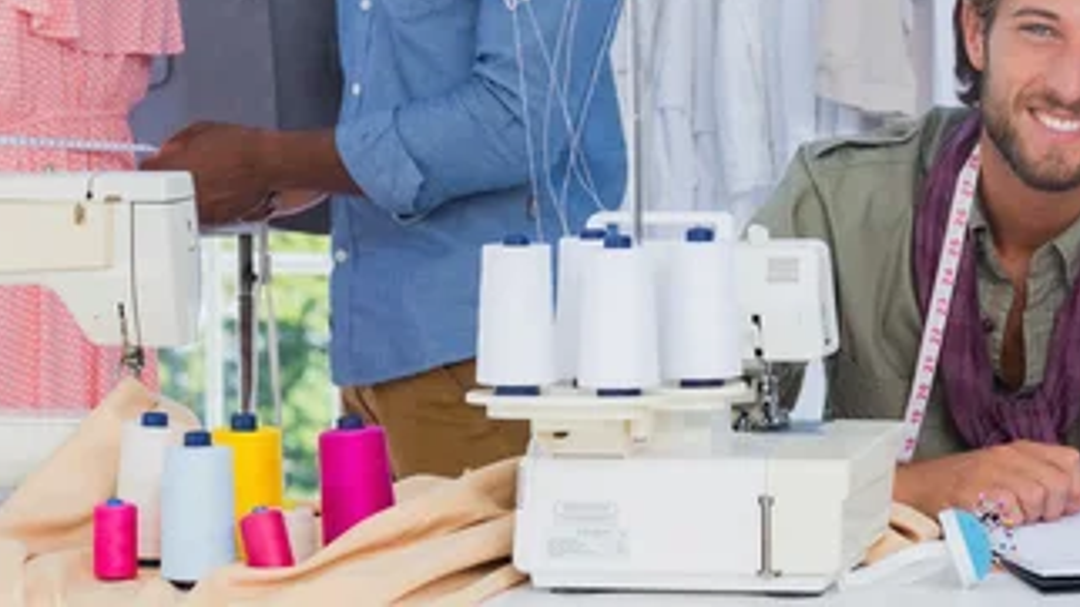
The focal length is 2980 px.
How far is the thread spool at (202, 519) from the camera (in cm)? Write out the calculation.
Edges: (195, 429), (195, 584)
Physical size ~ 12.2 cm
Size in pixels = 584 - 429 = 155 px
Depth = focal length * physical size / size in pixels = 2980 * 12.2 / 155 = 234.6 cm
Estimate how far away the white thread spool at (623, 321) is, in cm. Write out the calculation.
Edges: (617, 230), (616, 394)
Physical size ~ 12.8 cm
Size in pixels = sqrt((617 - 616)**2 + (394 - 230)**2) = 164 px
Depth = focal length * physical size / size in pixels = 2980 * 12.8 / 164 = 232.6 cm
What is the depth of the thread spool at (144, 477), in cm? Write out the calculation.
Edges: (166, 411), (140, 562)
Physical size ~ 12.6 cm
Size in pixels = sqrt((166 - 140)**2 + (562 - 411)**2) = 153 px
Depth = focal length * physical size / size in pixels = 2980 * 12.6 / 153 = 245.4 cm
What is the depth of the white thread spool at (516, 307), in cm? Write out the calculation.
Edges: (517, 240), (517, 392)
Physical size ~ 11.9 cm
Size in pixels = 392 - 240 = 152 px
Depth = focal length * physical size / size in pixels = 2980 * 11.9 / 152 = 233.3 cm
